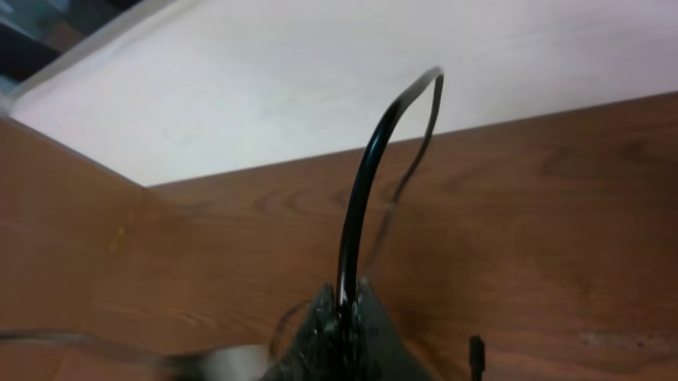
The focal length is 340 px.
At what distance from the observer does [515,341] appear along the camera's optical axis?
393 millimetres

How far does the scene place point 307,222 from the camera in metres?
0.64

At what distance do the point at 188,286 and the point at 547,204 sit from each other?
675 mm

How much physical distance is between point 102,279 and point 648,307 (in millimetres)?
1102

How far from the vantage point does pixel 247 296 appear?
62.8 centimetres

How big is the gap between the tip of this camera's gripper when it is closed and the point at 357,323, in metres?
0.02

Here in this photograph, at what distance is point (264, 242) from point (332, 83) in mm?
332

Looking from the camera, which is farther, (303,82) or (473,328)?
(303,82)

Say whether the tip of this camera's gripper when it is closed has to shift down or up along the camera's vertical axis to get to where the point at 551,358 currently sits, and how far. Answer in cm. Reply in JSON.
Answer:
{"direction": "down", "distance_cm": 14.9}

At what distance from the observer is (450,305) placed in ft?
1.47

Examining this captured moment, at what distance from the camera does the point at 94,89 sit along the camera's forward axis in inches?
26.19

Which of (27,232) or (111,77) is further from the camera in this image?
(27,232)

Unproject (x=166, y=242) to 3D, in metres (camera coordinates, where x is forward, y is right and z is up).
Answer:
(0.835, -0.412, -0.131)

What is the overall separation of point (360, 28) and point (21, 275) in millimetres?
981

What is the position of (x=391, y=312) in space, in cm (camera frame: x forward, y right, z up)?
(48.1, 7.8, -17.4)

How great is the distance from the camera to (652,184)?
40.0cm

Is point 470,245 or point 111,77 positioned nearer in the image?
point 470,245

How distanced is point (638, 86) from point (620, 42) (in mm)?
83

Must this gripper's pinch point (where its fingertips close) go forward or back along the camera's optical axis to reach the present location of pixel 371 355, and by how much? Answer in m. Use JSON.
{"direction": "back", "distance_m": 0.034}

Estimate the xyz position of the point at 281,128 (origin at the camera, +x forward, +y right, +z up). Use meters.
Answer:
(0.654, -0.104, 0.115)

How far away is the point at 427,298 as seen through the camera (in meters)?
0.47

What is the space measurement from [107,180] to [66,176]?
9.5 cm

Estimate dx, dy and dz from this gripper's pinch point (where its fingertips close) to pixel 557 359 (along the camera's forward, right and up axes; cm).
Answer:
(27.2, 23.9, -14.9)

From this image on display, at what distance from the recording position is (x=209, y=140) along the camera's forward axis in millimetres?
740

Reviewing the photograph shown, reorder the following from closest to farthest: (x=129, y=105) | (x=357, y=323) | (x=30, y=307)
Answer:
1. (x=357, y=323)
2. (x=129, y=105)
3. (x=30, y=307)

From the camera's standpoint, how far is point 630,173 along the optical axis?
1.367 feet

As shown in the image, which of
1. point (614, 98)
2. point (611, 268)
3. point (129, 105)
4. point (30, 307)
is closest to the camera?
point (611, 268)
